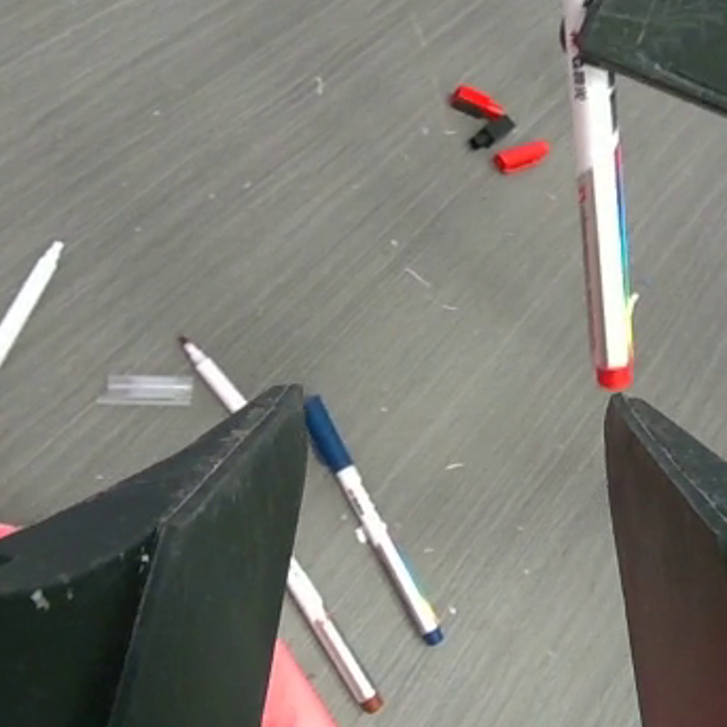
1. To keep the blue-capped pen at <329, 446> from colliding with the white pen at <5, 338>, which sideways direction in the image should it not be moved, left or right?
Left
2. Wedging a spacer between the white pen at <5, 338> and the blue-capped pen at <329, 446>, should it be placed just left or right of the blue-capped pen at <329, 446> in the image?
Left
